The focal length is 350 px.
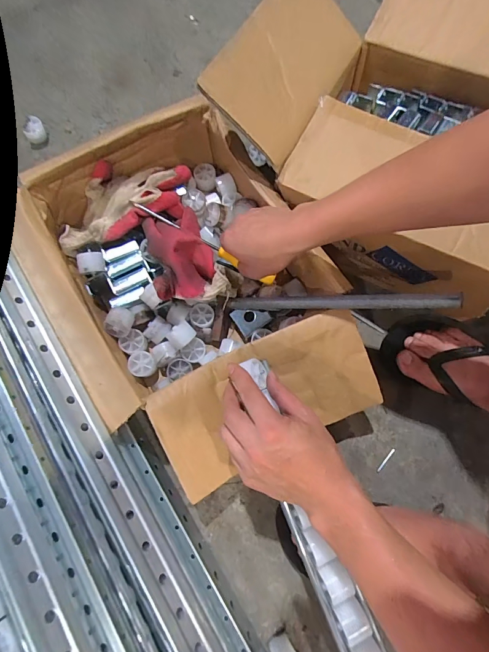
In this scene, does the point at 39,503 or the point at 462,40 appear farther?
the point at 462,40

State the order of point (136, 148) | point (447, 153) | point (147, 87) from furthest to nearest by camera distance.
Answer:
point (147, 87), point (136, 148), point (447, 153)

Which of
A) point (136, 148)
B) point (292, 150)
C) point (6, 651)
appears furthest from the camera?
point (136, 148)

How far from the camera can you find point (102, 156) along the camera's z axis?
1.572ft

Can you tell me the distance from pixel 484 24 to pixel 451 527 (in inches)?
24.31

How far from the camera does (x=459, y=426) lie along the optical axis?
1.614 feet

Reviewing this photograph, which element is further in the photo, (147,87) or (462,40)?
(147,87)

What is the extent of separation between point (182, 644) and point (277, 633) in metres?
0.14

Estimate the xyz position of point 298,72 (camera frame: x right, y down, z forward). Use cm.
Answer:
(7.2, -33.5, 46.2)

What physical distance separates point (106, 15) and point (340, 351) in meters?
0.89

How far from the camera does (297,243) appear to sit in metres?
0.35

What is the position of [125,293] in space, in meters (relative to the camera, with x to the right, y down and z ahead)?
(-0.166, -0.046, 0.484)

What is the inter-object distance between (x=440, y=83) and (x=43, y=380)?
656mm

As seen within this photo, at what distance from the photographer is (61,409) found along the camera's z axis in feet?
1.31

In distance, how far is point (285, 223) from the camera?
1.165 feet

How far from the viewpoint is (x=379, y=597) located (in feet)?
0.84

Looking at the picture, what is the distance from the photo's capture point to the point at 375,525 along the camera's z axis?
0.931 feet

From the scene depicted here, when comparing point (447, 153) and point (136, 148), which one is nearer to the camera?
point (447, 153)

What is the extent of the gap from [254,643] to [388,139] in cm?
61.6

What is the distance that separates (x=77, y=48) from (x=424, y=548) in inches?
39.91

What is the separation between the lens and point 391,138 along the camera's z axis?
431 millimetres

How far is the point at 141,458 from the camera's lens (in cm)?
43.0

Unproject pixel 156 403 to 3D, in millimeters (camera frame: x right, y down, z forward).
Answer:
(-95, 84, 377)
